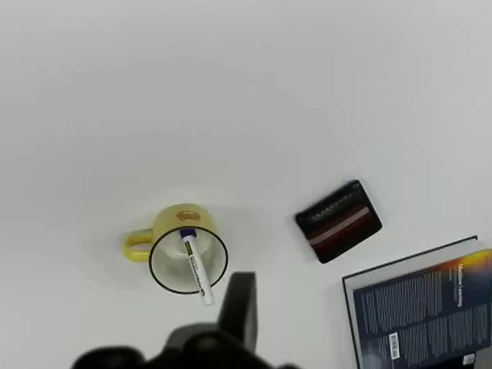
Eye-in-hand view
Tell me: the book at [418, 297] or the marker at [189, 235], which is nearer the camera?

the marker

